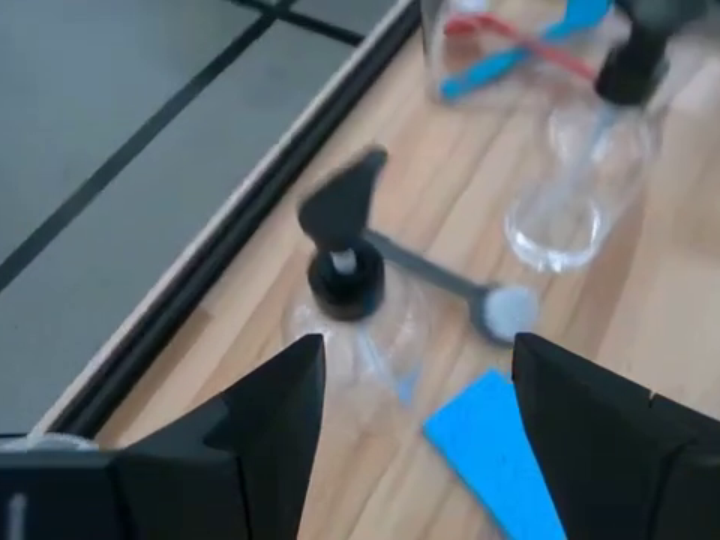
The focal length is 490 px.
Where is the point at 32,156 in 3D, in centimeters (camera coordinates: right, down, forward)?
(-106.2, -36.7, 160.7)

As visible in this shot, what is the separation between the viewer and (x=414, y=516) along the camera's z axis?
29.5 centimetres

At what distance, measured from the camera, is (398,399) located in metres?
0.328

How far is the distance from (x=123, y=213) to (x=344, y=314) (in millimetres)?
1478

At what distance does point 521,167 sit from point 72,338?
4.221 ft

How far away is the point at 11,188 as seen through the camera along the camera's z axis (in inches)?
60.96

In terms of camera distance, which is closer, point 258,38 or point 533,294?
point 533,294

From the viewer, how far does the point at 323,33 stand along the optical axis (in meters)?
1.813

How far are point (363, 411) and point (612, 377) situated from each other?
263 mm

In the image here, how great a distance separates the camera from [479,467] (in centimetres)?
29.1

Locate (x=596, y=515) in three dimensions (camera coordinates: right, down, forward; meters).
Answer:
(0.037, 0.038, 0.073)

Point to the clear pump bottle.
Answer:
[347,285]

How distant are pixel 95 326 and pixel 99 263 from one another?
7.72 inches

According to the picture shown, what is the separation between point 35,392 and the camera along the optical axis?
1236mm

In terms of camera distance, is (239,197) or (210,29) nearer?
(239,197)

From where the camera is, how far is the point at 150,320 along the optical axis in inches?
13.87

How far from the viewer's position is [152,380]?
34.7cm

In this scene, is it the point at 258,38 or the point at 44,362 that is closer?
the point at 44,362
